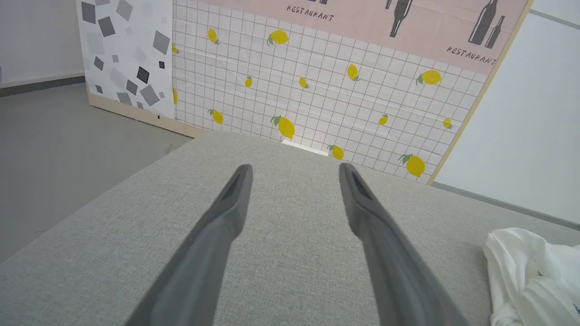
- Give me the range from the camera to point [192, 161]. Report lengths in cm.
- 39.1 cm
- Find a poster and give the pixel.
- [362, 26]
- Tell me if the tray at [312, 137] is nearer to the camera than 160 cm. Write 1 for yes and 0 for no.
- I can't spot any tray.
